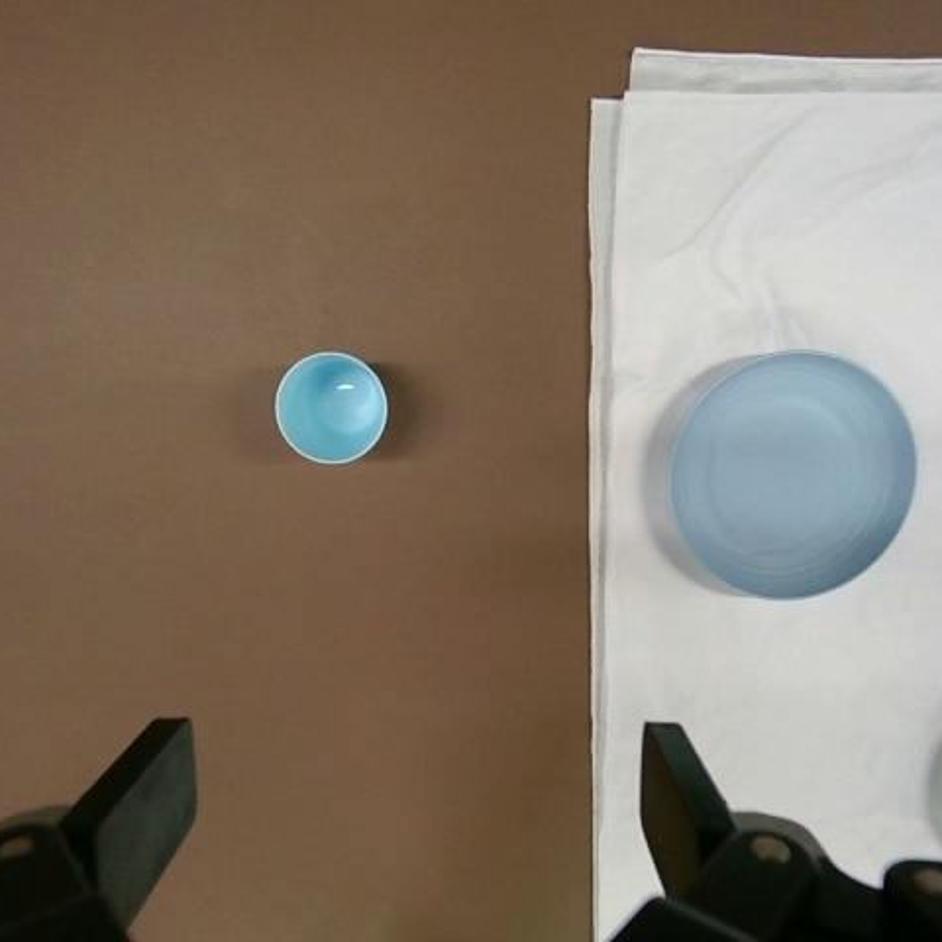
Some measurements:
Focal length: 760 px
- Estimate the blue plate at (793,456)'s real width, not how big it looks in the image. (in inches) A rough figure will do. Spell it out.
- eight inches
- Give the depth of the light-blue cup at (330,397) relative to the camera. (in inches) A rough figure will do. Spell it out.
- twenty-three inches
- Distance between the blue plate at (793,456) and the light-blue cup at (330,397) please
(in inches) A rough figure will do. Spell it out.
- fifteen inches
